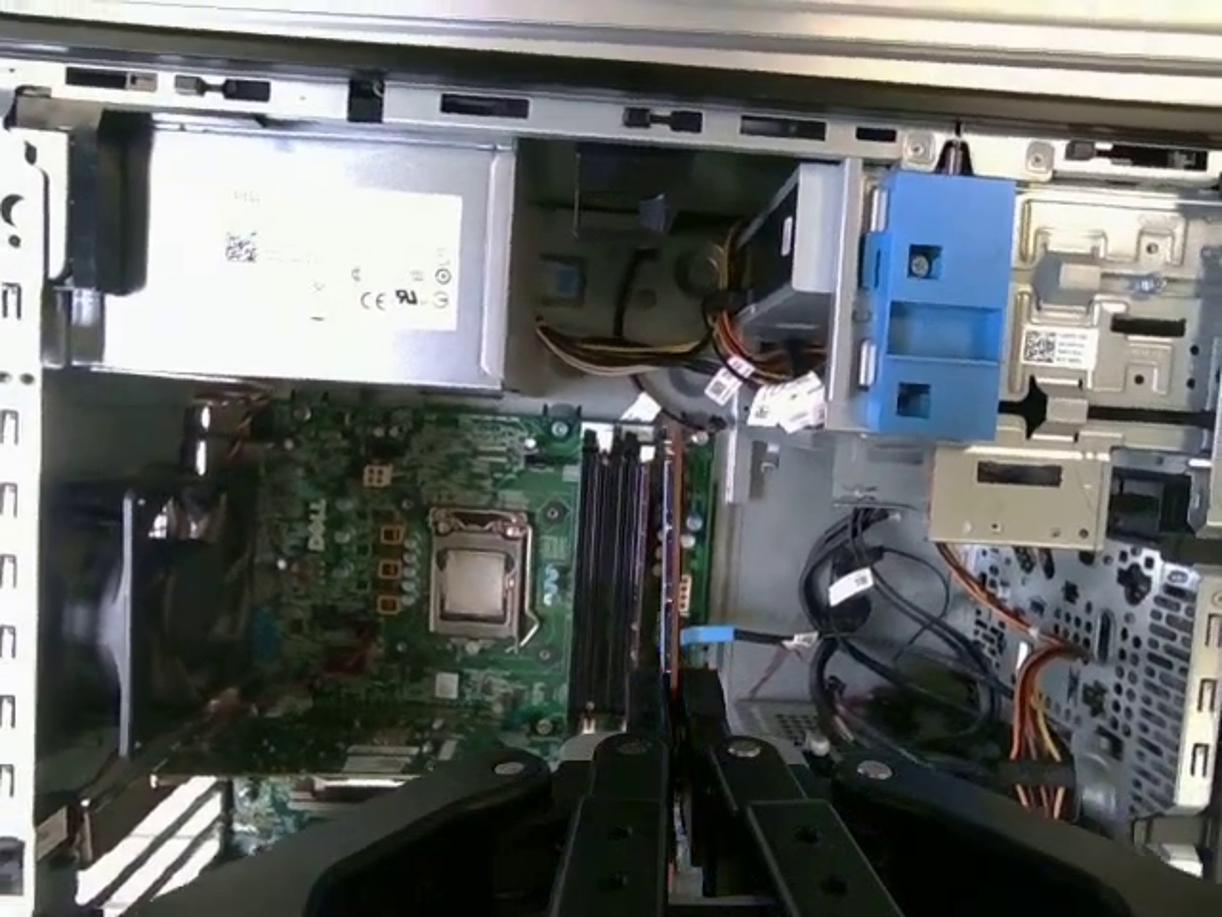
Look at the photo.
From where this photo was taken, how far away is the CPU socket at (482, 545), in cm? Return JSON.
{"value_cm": 38.9}
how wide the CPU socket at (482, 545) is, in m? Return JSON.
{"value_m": 0.050}
